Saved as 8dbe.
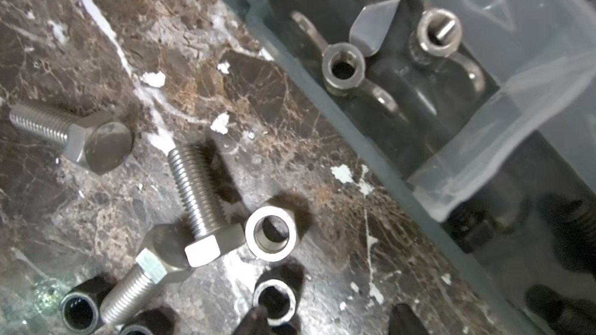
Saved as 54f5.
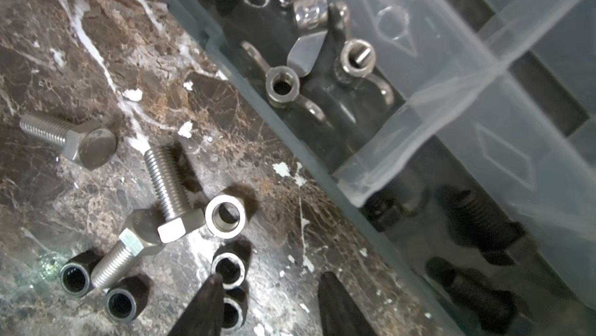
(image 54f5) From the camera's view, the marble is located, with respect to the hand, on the left.
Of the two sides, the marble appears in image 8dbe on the left.
